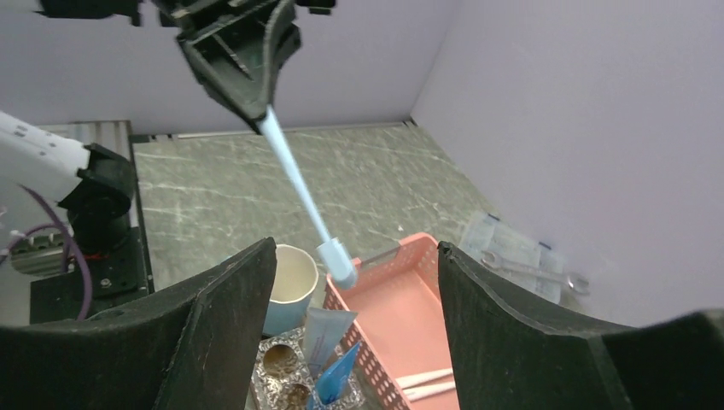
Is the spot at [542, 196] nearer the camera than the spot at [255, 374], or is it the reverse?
spot at [255, 374]
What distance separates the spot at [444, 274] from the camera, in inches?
5.4
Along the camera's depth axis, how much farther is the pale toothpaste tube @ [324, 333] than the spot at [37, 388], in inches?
13.1
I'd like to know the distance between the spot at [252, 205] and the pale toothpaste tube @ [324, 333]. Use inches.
14.4
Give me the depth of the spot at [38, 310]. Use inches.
17.9
